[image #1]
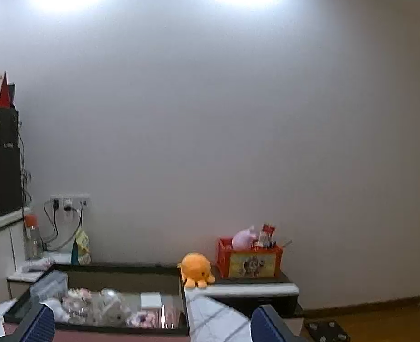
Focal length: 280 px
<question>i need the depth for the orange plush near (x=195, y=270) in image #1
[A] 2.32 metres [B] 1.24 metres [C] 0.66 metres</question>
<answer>[B] 1.24 metres</answer>
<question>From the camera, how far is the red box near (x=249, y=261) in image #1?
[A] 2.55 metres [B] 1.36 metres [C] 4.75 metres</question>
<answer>[B] 1.36 metres</answer>
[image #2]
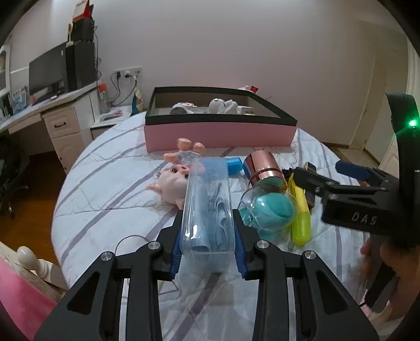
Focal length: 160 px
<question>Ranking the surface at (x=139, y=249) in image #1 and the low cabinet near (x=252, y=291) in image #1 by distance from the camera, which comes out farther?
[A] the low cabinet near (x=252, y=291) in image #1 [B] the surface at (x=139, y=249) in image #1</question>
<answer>[B] the surface at (x=139, y=249) in image #1</answer>
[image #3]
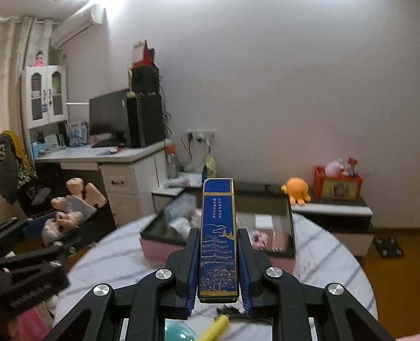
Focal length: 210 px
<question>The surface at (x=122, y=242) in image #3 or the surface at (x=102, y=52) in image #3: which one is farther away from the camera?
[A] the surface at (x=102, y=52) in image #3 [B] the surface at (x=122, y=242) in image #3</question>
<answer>[A] the surface at (x=102, y=52) in image #3</answer>
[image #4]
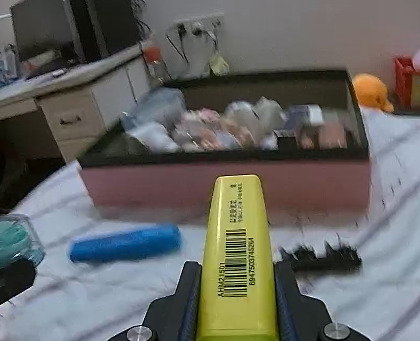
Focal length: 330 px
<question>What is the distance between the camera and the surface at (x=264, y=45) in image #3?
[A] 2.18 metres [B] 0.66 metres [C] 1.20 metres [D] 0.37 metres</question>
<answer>[C] 1.20 metres</answer>
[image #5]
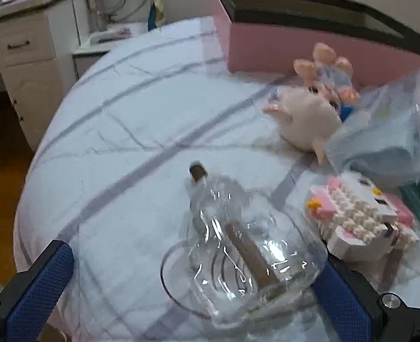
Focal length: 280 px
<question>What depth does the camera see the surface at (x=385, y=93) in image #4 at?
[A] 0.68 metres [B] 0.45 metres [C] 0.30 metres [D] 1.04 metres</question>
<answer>[D] 1.04 metres</answer>
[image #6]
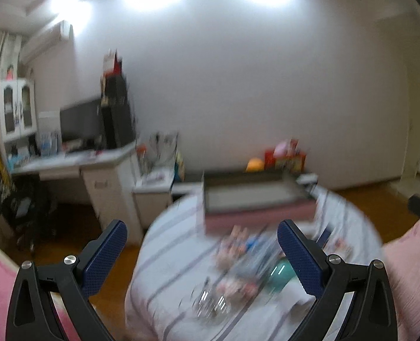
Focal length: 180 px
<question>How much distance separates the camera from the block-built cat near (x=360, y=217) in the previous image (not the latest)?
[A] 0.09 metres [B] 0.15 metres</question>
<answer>[A] 0.09 metres</answer>
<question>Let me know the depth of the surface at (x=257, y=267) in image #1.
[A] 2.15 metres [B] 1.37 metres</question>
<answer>[B] 1.37 metres</answer>
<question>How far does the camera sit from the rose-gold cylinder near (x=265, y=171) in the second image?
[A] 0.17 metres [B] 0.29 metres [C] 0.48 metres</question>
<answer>[A] 0.17 metres</answer>
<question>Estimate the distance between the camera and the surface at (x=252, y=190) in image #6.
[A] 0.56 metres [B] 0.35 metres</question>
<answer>[A] 0.56 metres</answer>
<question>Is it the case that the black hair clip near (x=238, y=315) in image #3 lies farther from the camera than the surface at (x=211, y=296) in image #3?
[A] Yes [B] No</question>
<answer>[A] Yes</answer>
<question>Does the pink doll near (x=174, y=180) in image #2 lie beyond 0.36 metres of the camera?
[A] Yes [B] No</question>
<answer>[B] No</answer>
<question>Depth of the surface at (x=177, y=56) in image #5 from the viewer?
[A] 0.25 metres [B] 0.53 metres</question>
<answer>[A] 0.25 metres</answer>
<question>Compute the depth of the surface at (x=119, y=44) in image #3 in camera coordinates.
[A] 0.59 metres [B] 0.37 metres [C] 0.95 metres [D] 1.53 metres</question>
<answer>[D] 1.53 metres</answer>
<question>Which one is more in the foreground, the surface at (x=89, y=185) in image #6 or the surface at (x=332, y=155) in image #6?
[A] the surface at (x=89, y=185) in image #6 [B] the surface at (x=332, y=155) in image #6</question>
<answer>[A] the surface at (x=89, y=185) in image #6</answer>
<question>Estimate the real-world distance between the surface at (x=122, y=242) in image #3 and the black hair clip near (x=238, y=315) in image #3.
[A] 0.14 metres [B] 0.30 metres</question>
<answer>[B] 0.30 metres</answer>
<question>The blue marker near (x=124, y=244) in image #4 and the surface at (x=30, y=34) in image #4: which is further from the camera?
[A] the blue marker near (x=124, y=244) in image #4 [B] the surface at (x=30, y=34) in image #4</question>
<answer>[B] the surface at (x=30, y=34) in image #4</answer>
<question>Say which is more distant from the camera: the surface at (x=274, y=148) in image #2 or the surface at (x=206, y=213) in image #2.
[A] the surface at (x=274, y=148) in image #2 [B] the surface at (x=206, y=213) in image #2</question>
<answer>[A] the surface at (x=274, y=148) in image #2</answer>
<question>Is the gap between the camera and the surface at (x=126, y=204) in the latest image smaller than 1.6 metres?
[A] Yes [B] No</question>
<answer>[A] Yes</answer>
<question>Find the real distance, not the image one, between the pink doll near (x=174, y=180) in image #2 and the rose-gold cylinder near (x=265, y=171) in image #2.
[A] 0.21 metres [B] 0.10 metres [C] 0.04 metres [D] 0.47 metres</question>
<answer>[B] 0.10 metres</answer>
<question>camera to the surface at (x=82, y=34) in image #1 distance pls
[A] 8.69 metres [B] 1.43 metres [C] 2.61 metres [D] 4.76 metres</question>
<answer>[B] 1.43 metres</answer>
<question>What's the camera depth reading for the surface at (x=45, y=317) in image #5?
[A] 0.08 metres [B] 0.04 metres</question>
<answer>[A] 0.08 metres</answer>
